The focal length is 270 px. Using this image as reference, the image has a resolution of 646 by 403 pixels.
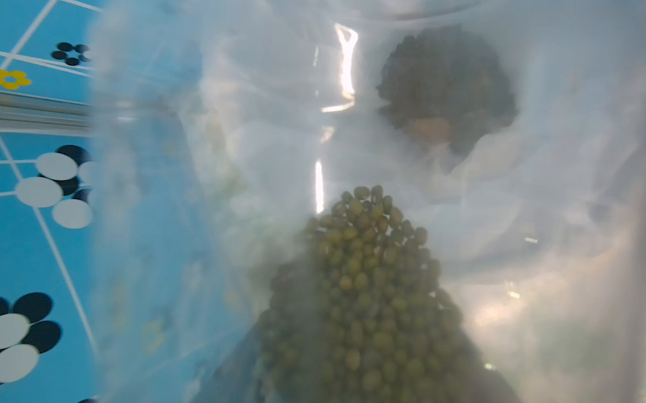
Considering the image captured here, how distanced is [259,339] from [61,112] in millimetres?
552

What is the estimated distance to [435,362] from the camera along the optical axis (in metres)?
0.081

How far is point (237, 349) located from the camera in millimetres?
84

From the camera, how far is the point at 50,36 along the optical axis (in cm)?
36.7

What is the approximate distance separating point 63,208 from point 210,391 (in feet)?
1.586

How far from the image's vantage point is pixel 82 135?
47.2 centimetres

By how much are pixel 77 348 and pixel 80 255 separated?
11.0cm

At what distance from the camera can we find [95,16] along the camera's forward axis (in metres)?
0.363

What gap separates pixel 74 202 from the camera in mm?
434

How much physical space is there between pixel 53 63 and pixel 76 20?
0.275 feet

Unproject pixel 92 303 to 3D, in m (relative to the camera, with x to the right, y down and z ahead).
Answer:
(-0.303, 0.124, 0.411)

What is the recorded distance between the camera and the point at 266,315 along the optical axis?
10.4 centimetres

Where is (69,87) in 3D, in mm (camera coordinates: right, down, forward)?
(-382, -165, 445)

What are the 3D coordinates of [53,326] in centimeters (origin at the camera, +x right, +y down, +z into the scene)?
(-31.8, 13.7, 37.6)

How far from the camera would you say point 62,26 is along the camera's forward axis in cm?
36.0

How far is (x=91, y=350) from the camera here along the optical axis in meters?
0.396
